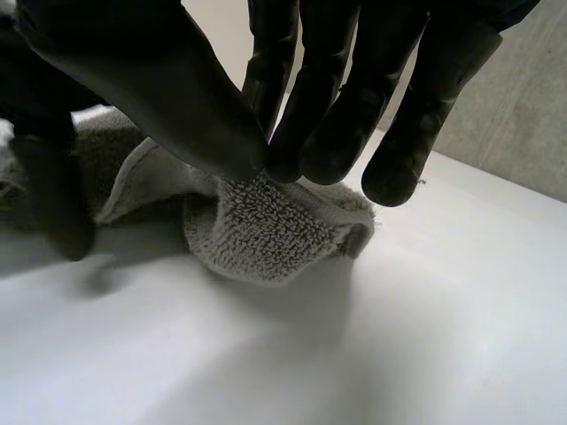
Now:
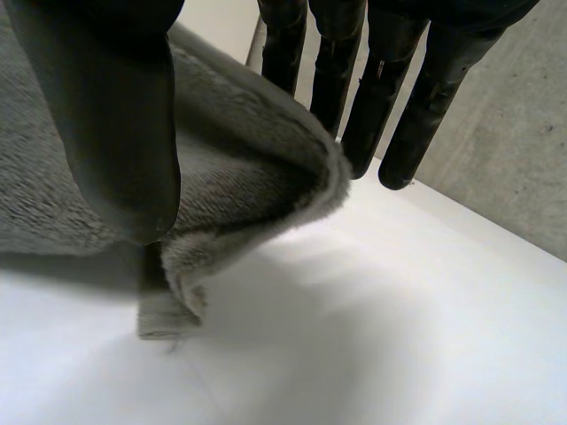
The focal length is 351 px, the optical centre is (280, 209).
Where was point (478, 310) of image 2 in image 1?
[548, 286]
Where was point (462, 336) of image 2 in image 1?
[541, 312]
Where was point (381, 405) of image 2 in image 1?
[494, 373]
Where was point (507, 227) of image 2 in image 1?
[556, 197]
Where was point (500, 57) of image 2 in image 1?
[533, 35]
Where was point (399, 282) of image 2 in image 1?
[478, 273]
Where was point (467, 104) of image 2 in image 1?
[503, 84]
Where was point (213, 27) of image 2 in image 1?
[244, 41]
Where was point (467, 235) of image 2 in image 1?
[521, 213]
